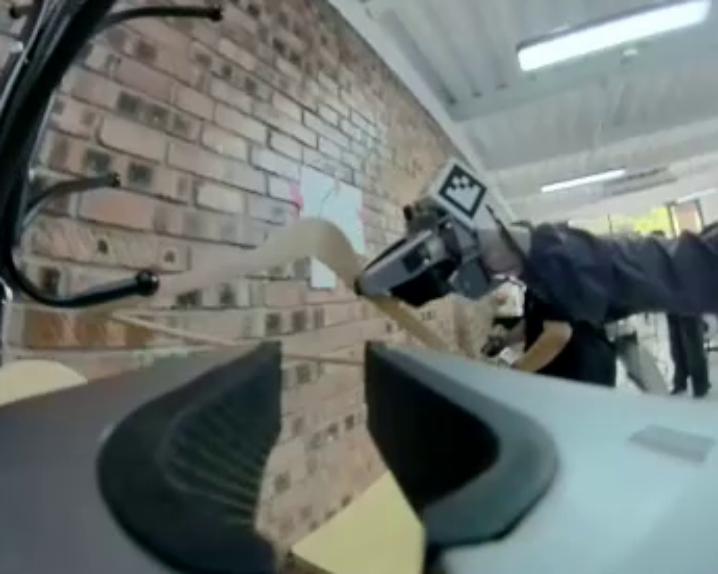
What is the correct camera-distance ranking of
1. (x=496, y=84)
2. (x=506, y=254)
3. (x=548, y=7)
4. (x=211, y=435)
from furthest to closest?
(x=496, y=84), (x=548, y=7), (x=506, y=254), (x=211, y=435)

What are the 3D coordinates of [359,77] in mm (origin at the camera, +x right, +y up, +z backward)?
(17, 794, -1028)

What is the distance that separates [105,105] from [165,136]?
117 millimetres

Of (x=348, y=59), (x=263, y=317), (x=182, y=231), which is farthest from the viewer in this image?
(x=348, y=59)

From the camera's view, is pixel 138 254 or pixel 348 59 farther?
pixel 348 59

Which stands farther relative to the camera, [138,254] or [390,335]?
[390,335]

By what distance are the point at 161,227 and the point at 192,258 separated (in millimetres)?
78

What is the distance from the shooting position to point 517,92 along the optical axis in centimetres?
214.8

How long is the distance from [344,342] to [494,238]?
58.9cm

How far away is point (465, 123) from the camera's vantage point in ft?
8.495

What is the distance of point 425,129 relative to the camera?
166.7 centimetres

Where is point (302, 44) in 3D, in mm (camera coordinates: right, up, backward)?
(-159, 720, -744)

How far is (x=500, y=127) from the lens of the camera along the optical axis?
9.586ft

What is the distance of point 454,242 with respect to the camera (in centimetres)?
35.0

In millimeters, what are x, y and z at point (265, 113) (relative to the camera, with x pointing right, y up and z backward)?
(-219, 401, -635)

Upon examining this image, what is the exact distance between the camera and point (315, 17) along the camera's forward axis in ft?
2.619

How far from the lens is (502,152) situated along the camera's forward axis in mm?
3523

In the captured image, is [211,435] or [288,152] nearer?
[211,435]

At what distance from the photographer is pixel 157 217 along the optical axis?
442 mm

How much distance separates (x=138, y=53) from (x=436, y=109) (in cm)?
198.1

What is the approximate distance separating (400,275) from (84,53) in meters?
0.581

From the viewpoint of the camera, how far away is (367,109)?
1.068 meters

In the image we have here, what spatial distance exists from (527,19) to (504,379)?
2.373 meters
